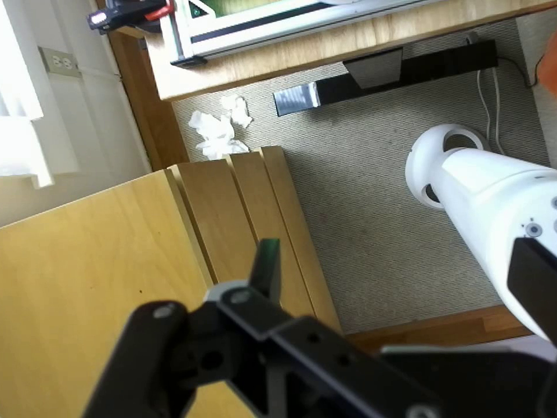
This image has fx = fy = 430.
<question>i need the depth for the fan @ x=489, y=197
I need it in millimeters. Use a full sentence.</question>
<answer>The camera sees the fan @ x=489, y=197 at a depth of 435 mm.</answer>
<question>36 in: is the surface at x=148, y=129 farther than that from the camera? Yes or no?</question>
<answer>yes</answer>
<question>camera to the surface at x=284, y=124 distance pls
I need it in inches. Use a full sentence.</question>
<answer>The surface at x=284, y=124 sits 53.7 in from the camera.</answer>
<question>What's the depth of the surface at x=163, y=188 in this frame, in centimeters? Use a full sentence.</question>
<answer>In camera coordinates, the surface at x=163, y=188 has a depth of 65.4 cm.</answer>
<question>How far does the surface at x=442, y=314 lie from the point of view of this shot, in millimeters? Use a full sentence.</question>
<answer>The camera is separated from the surface at x=442, y=314 by 1338 mm.</answer>
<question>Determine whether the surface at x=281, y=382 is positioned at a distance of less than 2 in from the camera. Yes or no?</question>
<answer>no</answer>
